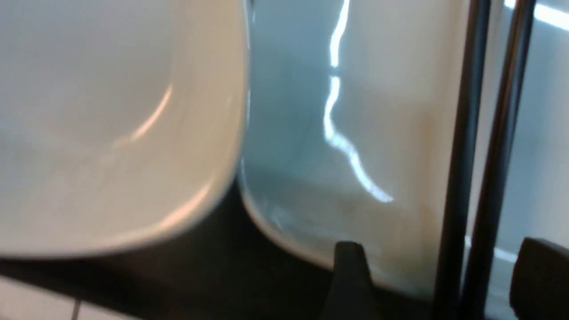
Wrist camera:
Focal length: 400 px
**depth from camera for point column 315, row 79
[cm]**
14.6 cm

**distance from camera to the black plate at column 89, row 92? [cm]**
This photo doesn't show any black plate.

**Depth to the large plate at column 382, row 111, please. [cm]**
14.8 cm

